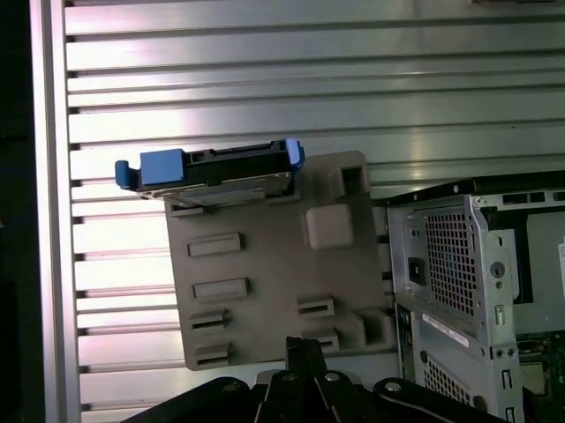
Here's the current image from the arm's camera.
Prompt: When you look at this photo, can you tell me which of the two, point column 218, row 190 or the plate seen at column 256, row 264, is positioned farther away from the camera that took it?
Response: the plate seen at column 256, row 264

Prompt: Which is the more faraway one, point column 517, row 389 or point column 389, row 37?
Response: point column 389, row 37

Prompt: How far does point column 392, row 179 lie from the point of view of this shot? I need it in centimetres.
Response: 38.1cm

Prompt: Please report the distance between the lens and point column 369, row 357. I need it in centimetres.
Response: 37.4cm

Prompt: depth of point column 211, row 294
I need it in centimetres.
Response: 35.7cm

Prompt: Distance, the plate seen at column 256, row 264 to point column 392, row 179? I need it in centimetres.
Response: 17.4cm

Prompt: Give me the depth of point column 162, row 206. I need it in centimetres.
Response: 37.5cm

